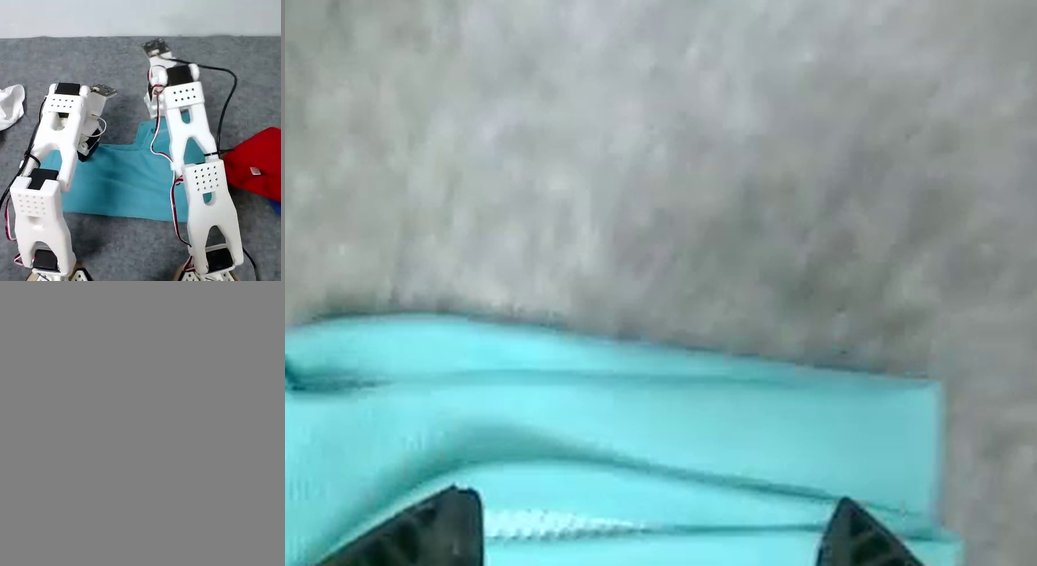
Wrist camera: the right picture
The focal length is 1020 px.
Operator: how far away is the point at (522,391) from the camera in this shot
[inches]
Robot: 6.4 inches
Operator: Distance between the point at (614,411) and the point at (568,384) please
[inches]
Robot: 0.3 inches
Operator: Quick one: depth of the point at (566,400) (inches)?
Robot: 6.4 inches
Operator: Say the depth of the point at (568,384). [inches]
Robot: 6.4 inches
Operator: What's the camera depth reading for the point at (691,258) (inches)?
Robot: 6.5 inches
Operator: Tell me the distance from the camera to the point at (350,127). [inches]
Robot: 6.2 inches
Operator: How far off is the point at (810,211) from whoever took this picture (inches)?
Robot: 6.6 inches
